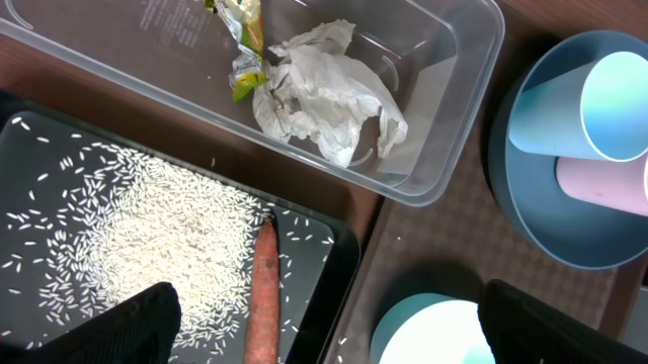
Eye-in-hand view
TCP to the carrot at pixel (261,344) along tool axis (mm) = 95
TCP to the black tray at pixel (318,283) along tool axis (mm) = 140
TCP to the cup at pixel (579,115) along tool axis (mm) = 156
TCP to the paper at pixel (322,94) along tool axis (mm) = 147
